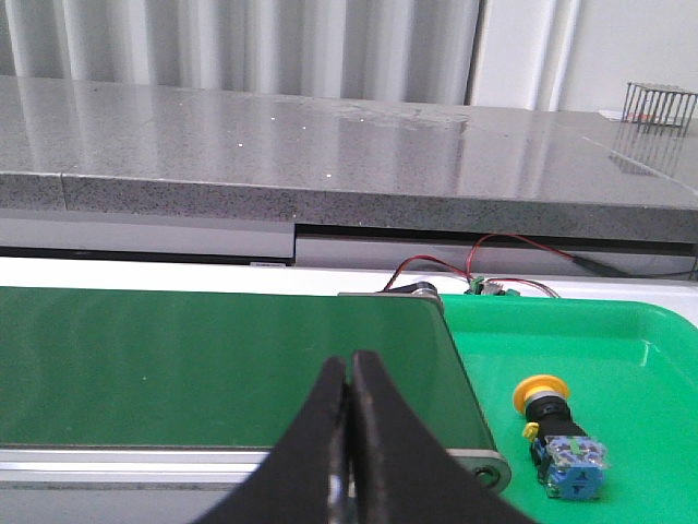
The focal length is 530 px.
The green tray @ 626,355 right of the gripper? yes
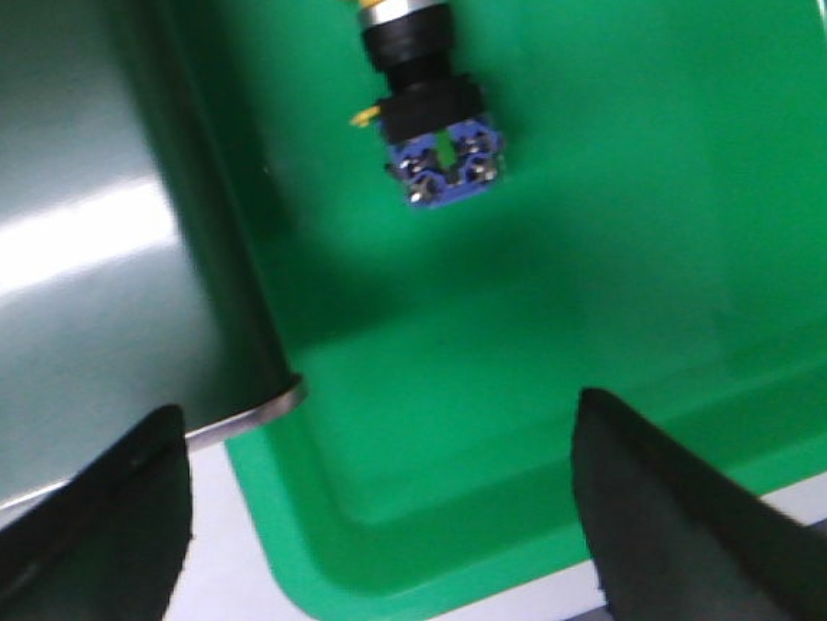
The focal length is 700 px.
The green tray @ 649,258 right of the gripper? yes
